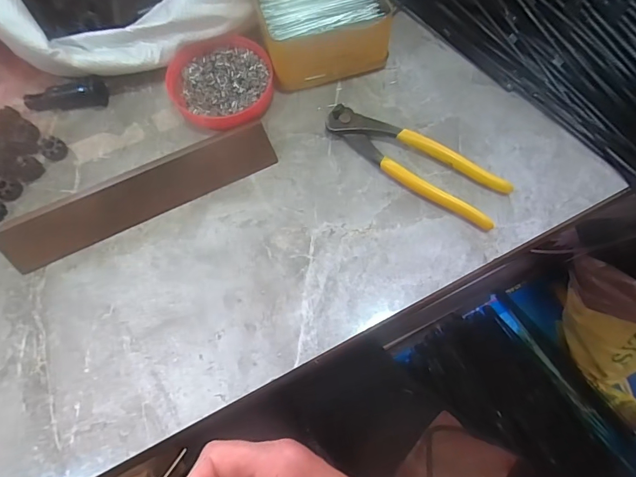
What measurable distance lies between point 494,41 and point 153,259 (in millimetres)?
366

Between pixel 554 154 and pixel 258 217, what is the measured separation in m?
0.268

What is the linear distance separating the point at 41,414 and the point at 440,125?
1.265 feet

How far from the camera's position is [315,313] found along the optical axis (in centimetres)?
31.8

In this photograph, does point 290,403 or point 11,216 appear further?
point 290,403

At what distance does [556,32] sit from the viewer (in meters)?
0.362

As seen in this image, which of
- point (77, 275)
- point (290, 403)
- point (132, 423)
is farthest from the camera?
point (290, 403)

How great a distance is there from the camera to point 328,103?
0.387 metres

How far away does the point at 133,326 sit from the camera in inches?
12.69

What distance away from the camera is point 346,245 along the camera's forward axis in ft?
1.103

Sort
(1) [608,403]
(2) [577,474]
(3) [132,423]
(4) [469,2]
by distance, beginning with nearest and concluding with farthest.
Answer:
1. (3) [132,423]
2. (4) [469,2]
3. (2) [577,474]
4. (1) [608,403]

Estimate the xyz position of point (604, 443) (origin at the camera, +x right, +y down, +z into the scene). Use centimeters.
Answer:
(70.1, 50.0, 96.6)

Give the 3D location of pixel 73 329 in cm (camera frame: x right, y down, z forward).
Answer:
(-18.1, 6.8, 32.4)

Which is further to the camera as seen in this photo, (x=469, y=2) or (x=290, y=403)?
(x=290, y=403)

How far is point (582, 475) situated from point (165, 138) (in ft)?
3.607

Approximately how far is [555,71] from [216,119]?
31.2 centimetres

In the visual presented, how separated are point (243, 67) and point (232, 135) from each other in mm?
81

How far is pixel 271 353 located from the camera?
0.310 meters

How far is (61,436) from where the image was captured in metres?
0.298

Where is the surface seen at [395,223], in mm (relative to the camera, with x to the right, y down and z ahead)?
(64, -13, 341)

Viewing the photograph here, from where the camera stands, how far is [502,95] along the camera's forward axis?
38.0 centimetres

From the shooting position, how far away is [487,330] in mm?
1062

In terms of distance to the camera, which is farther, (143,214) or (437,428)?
(437,428)
